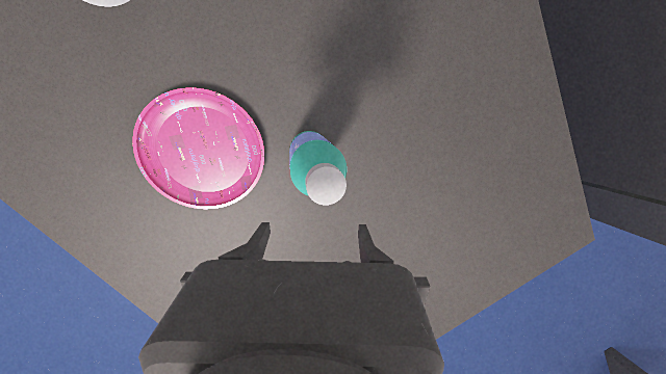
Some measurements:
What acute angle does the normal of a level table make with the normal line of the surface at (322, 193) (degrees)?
0°
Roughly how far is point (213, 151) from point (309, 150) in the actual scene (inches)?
6 inches
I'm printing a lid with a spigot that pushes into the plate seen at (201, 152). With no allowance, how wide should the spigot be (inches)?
5 inches
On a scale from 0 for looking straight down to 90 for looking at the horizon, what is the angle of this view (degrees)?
20°
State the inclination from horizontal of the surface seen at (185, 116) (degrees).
0°
